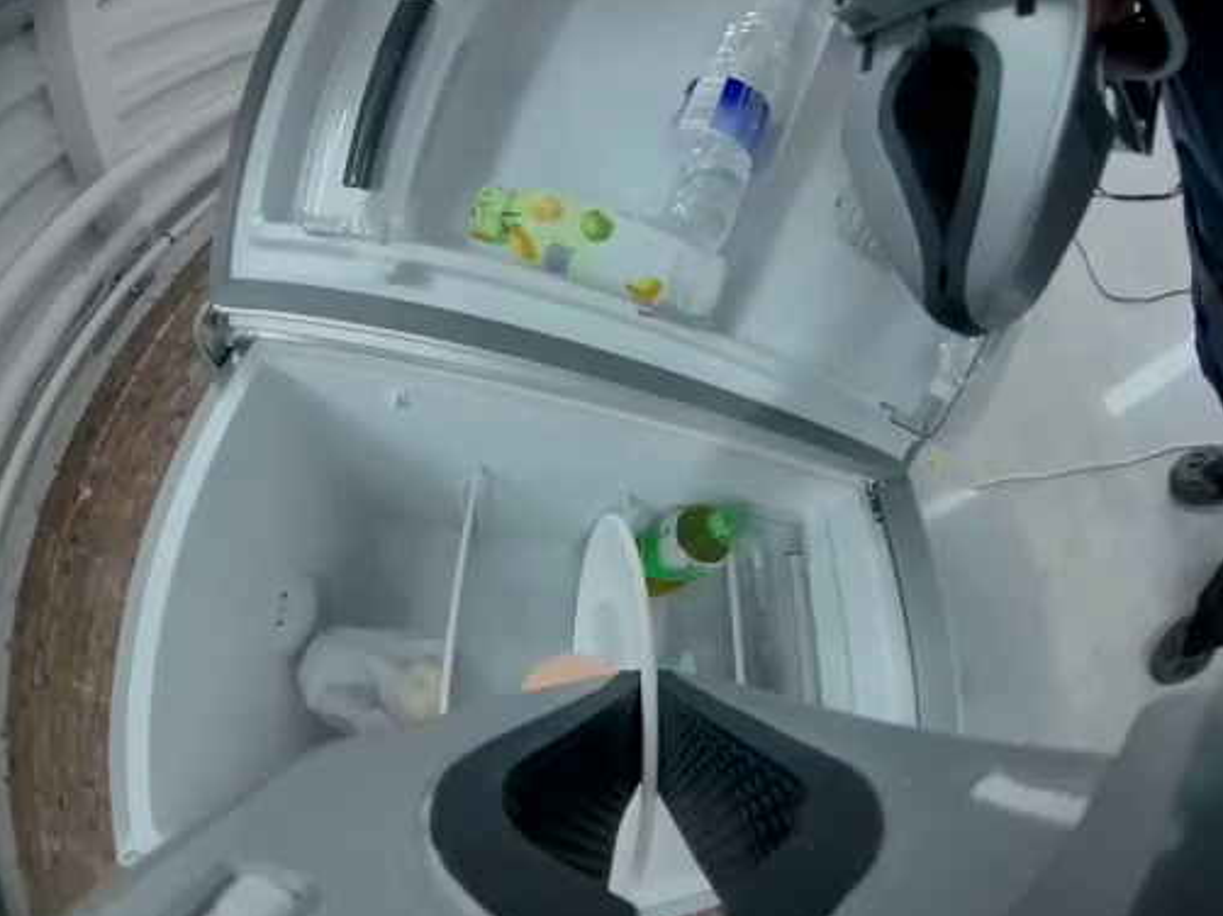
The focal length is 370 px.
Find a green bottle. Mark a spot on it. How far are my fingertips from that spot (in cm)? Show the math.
Where the fingertips would meet: pixel (680, 664), depth ≈ 11.0 cm
Green bottle: pixel (688, 544), depth ≈ 51.6 cm
Forward = object depth - fingertip depth = 51.6 - 11.0 = 40.6 cm
Right of the fingertips ≈ 3.9 cm
Down from the fingertips ≈ 1.6 cm
Distance = √(forward² + right² + down²) = √(40.6² + 3.9² + 1.6²) = 40.8 cm
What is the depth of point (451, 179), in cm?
19.2
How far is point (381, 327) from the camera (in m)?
0.24
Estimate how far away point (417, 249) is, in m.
0.20
